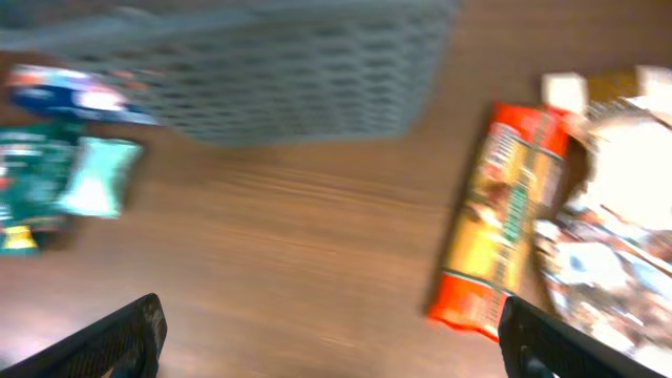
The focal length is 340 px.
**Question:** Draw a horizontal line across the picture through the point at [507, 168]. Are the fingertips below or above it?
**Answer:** below

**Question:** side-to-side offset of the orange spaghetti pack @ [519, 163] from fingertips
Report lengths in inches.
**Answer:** right by 8.8 in

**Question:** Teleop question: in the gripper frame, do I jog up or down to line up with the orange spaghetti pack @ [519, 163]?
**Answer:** down

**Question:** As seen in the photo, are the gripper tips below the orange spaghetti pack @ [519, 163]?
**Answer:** yep

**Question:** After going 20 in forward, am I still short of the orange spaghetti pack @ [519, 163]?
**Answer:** nope

